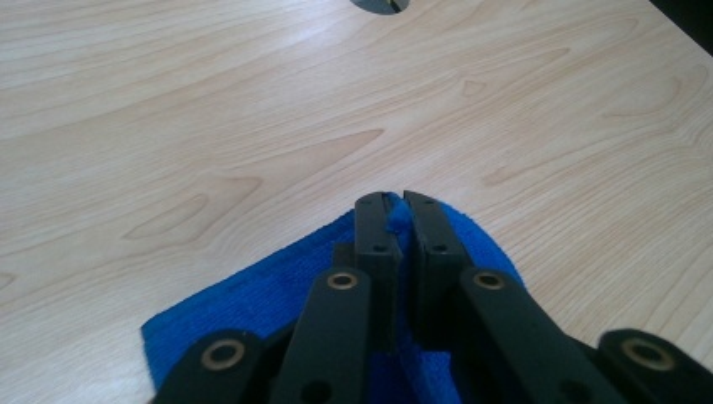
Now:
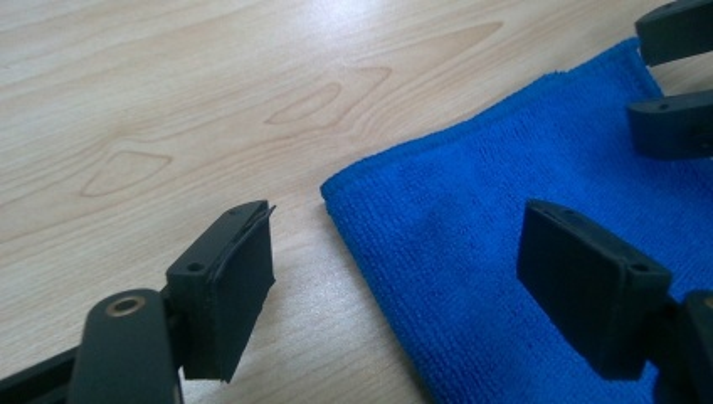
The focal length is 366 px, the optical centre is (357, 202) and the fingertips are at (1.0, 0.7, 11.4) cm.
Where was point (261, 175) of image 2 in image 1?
[108, 296]
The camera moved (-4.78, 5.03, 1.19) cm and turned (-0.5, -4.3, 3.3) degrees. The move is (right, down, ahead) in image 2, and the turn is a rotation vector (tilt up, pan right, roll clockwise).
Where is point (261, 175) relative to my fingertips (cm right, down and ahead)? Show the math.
Match in image 1: (108, 296)
Lens distortion: small
With the camera's turn undone = (108, 296) rotated by (0.5, 4.3, -3.3) degrees = (152, 301)
Parallax in y = 301 - 175 = 126 px
Pixels from centre = 301 - 202 = 99 px
Depth = (focal length * move down - pixels from centre * move ahead) / parallax = (366 * 5.03 - 99 * 1.19) / 126 = (1840.98 - 117.81) / 126 = 1723.17 / 126 = 13.7 cm
Right of the camera = (x - centre x) * depth / focal length = (261 - 357) * 13.7 / 366 = -3.6 cm
Down from the camera = (y - centre y) * depth / focal length = (175 - 202) * 13.7 / 366 = -1.0 cm
Offset = (right, down, depth) - fingertips = (-3.6, -1.0, 13.7) - (1.0, 0.7, 11.4) = (-4.6, -1.7, 2.3) cm
Is that point where the fingertips would close? no
